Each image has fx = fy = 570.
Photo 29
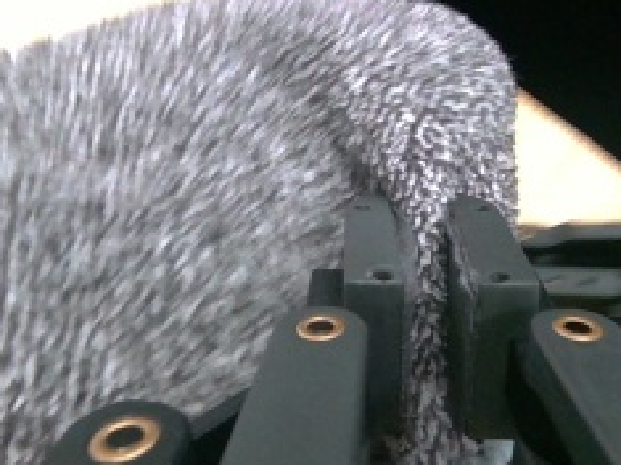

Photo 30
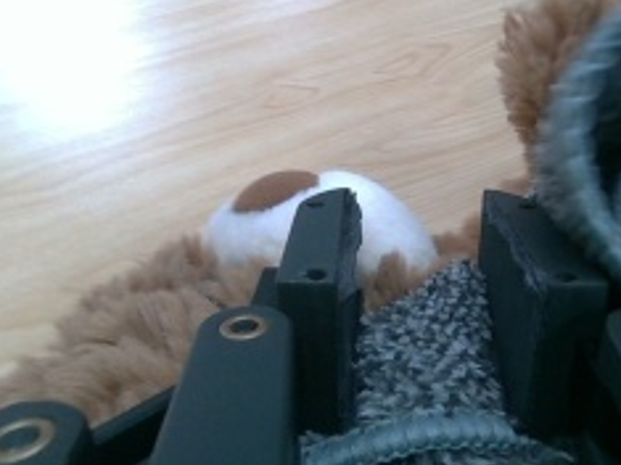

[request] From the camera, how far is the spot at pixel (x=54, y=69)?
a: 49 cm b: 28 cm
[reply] b: 28 cm
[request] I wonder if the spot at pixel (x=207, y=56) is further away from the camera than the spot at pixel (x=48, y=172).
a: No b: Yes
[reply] b: Yes
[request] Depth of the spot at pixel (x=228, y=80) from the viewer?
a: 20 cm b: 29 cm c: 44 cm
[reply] b: 29 cm
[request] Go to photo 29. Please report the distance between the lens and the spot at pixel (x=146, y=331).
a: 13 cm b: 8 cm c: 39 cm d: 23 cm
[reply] a: 13 cm
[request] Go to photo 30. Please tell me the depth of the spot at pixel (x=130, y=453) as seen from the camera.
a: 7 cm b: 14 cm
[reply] a: 7 cm
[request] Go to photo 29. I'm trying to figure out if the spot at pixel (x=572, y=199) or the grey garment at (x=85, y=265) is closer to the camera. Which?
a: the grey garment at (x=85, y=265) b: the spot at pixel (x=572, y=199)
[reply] a: the grey garment at (x=85, y=265)
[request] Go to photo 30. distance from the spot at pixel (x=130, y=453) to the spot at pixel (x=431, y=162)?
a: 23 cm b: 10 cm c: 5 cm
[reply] a: 23 cm
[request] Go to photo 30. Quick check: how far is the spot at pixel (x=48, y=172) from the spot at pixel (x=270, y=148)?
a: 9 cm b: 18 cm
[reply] a: 9 cm
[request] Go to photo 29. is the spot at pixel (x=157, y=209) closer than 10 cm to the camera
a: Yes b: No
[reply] b: No
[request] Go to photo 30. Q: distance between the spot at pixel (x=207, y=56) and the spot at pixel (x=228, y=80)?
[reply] 2 cm
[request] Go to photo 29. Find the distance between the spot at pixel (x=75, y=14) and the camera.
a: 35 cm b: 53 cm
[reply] a: 35 cm
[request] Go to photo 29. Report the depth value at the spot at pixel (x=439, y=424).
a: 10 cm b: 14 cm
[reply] a: 10 cm
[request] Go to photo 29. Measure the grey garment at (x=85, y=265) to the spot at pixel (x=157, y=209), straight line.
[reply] 2 cm
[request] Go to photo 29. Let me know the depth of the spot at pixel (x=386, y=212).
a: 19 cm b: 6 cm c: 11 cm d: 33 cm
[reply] c: 11 cm
